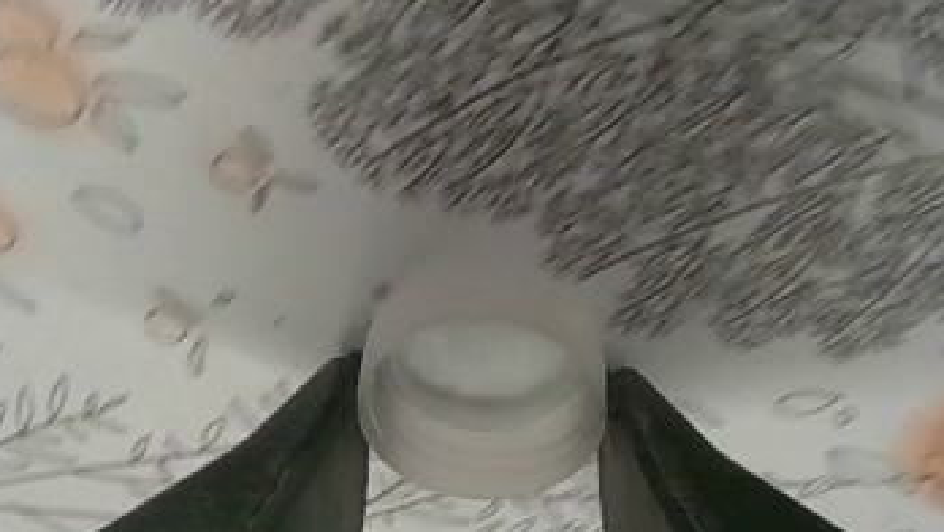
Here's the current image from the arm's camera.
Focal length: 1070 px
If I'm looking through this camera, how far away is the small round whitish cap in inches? 5.8 inches.
